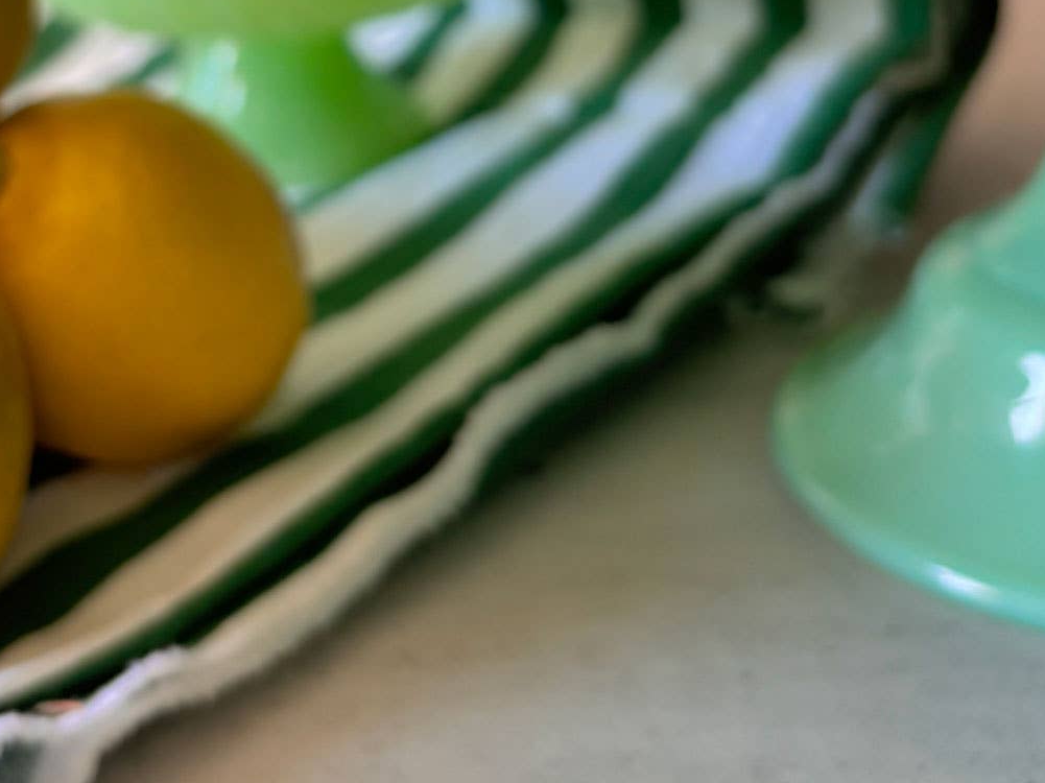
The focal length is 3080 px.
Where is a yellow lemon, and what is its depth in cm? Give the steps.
Pixel: (132, 273)
Endpoints: (38, 105), (226, 432)
Apparent size = √((226 − 38)² + (432 − 105)²) = 377 px
True size ≈ 5.8 cm
Depth = focal length × true size / apparent size = 3080 × 5.8 / 377 = 47.4 cm
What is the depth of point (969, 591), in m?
0.459
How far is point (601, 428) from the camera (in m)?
0.522
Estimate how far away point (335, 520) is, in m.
0.475
